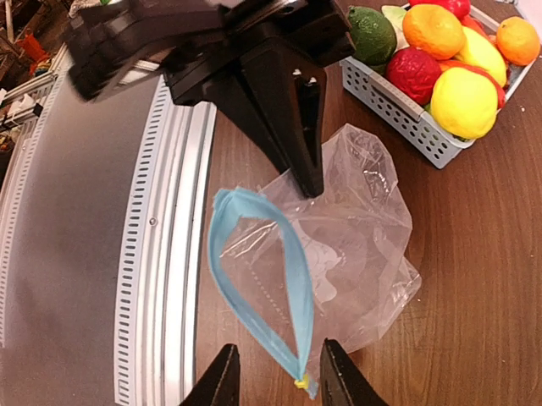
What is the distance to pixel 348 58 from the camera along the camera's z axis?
322mm

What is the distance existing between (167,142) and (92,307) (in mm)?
283

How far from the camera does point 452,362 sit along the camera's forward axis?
0.876 ft

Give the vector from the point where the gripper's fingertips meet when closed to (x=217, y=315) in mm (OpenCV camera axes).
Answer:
(-73, 87, 239)

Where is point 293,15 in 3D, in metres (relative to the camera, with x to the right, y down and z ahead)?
(0.009, -0.088, 0.117)

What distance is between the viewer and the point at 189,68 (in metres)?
0.133

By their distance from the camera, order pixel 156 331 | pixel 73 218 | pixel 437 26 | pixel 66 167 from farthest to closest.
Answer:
pixel 66 167
pixel 73 218
pixel 156 331
pixel 437 26

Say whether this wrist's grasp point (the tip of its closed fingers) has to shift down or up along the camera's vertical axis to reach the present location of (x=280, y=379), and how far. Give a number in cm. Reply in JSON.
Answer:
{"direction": "down", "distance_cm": 15.7}

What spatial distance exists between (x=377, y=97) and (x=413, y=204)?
147 mm

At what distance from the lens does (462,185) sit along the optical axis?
0.334 meters

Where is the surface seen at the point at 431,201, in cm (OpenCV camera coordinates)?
(20.3, 0.1, 33.5)

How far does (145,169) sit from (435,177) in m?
0.422

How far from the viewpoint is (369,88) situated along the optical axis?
34.6 centimetres

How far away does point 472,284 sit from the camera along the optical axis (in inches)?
11.52

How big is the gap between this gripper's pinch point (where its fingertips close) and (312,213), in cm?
7.8

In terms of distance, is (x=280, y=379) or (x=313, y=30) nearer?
(x=313, y=30)

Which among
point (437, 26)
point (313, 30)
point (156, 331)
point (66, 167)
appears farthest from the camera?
point (66, 167)

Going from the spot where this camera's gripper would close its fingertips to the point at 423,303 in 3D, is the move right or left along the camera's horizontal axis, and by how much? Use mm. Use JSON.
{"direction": "right", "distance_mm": 177}

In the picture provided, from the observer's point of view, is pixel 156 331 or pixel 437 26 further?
pixel 156 331

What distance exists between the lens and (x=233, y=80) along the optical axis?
0.125m

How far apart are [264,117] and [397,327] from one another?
290 mm

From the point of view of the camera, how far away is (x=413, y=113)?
29.1 cm

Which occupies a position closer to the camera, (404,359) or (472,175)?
(404,359)

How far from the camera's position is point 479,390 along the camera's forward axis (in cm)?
24.5

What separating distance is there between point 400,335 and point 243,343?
18.8 centimetres

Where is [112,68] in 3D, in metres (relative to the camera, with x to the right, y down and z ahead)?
(-0.042, -0.034, 0.061)

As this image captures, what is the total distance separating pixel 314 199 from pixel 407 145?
277 millimetres
